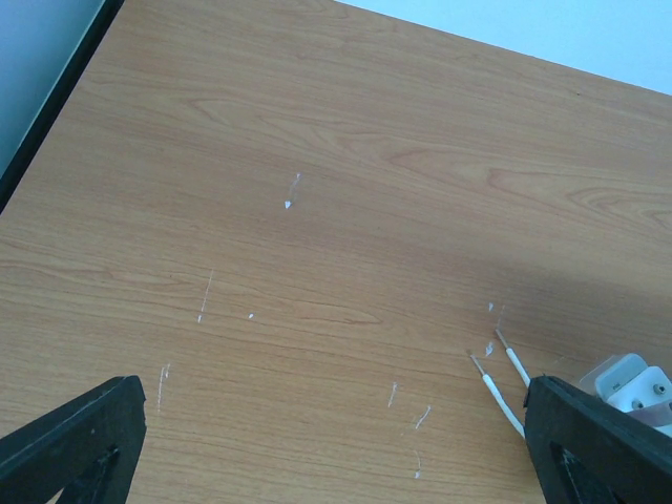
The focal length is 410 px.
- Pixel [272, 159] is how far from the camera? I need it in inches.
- 15.4 inches.
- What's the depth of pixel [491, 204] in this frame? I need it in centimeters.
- 41.3 centimeters.
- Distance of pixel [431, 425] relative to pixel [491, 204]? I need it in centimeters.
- 22.3 centimeters.
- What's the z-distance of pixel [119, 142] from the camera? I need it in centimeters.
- 37.1 centimeters.
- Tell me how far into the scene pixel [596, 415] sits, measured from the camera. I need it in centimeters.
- 7.2 centimeters.
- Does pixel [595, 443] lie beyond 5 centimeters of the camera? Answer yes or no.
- Yes.
